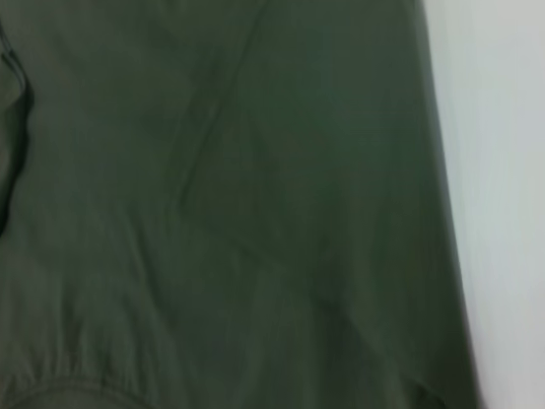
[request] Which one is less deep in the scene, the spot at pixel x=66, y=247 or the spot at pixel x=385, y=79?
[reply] spot at pixel x=385, y=79
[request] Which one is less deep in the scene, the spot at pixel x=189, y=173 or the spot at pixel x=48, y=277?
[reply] spot at pixel x=189, y=173
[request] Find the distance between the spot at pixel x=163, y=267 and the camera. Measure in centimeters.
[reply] 35.1
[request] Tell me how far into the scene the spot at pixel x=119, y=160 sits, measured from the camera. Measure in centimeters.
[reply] 38.6
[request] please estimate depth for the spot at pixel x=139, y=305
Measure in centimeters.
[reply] 36.1
